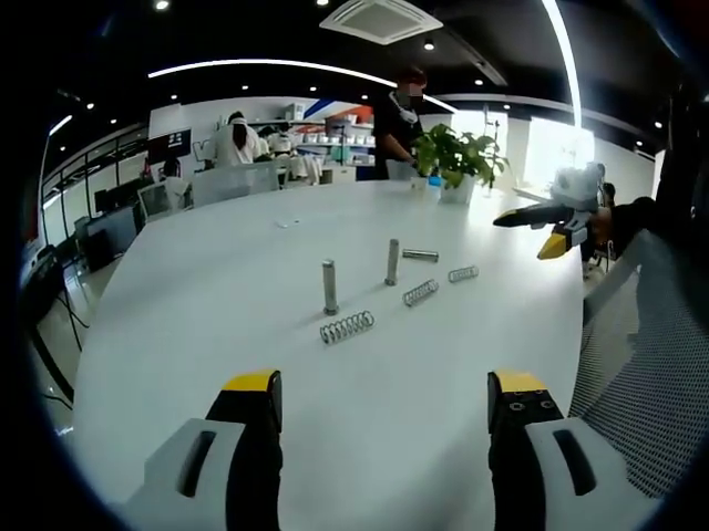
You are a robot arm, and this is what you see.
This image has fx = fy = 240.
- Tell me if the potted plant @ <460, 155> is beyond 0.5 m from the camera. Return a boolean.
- true
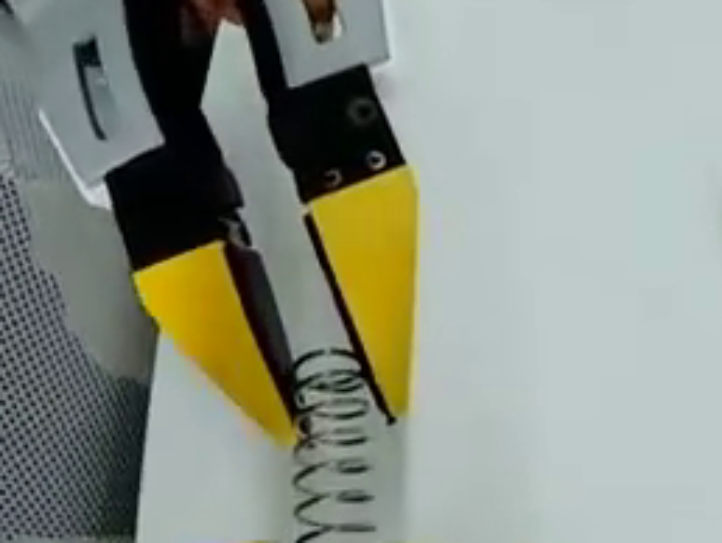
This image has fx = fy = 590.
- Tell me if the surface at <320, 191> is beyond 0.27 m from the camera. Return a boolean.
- false
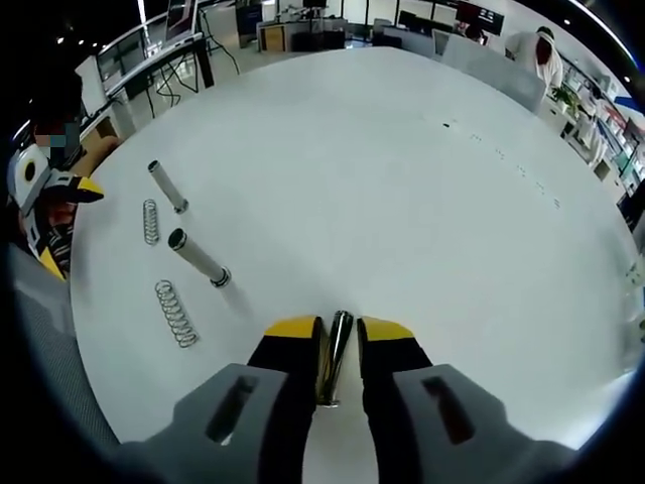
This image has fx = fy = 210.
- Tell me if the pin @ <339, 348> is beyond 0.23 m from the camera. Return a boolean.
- false
